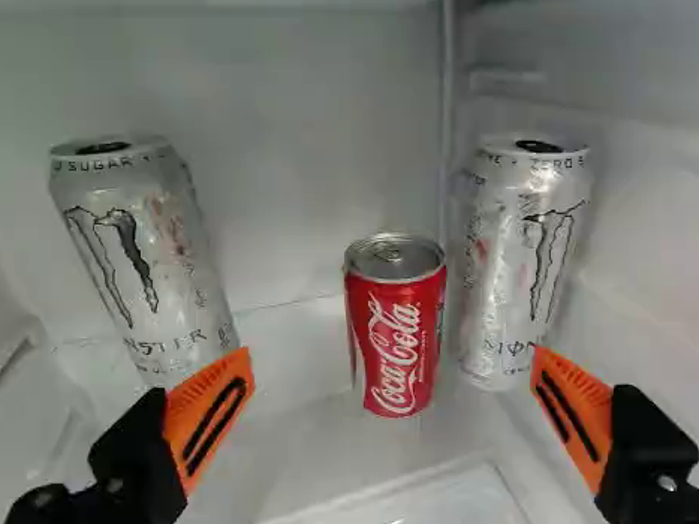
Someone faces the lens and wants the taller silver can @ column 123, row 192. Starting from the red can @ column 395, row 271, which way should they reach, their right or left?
right
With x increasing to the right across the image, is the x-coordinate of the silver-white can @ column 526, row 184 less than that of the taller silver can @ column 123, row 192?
no
